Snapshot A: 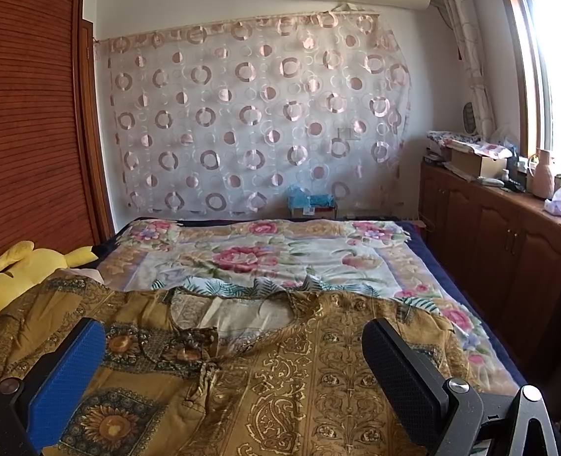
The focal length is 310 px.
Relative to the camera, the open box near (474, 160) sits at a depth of 1.42 m.
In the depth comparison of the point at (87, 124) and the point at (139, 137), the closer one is the point at (87, 124).
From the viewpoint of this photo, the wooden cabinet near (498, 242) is 1.23 m away.
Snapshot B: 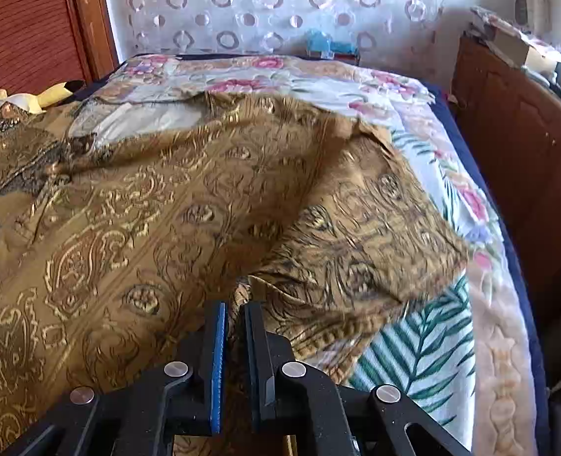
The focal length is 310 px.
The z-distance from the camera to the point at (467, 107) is 1.50 m.
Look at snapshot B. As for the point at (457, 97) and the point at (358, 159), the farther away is the point at (457, 97).
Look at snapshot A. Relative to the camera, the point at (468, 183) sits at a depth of 1.50 m.
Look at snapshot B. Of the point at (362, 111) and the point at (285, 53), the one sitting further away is the point at (285, 53).
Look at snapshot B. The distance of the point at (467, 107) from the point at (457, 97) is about 0.15 m.
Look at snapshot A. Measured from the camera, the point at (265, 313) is 0.42 m away.
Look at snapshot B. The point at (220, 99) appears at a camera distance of 0.29 m.
